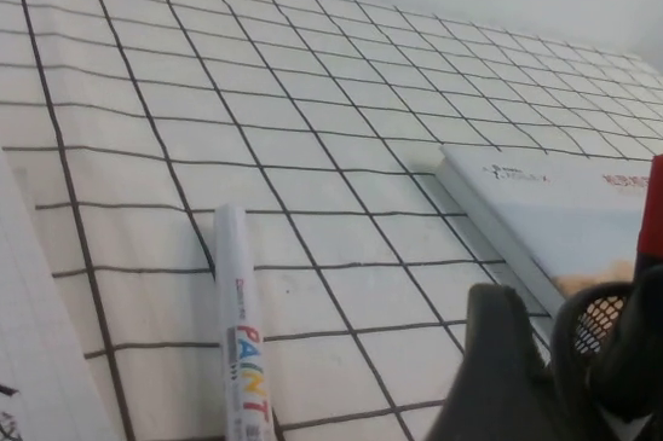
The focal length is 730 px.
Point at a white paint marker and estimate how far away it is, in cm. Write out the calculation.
Position in the image: (243, 350)
Endpoints: (221, 336), (261, 333)
Apparent size = sqrt((261 - 221)**2 + (336 - 333)**2) = 40 px
True size ~ 1.4 cm
Depth = focal length * true size / apparent size = 730 * 1.4 / 40 = 25.5 cm
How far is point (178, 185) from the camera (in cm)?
33.9
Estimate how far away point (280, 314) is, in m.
0.290
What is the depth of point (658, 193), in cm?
18.3
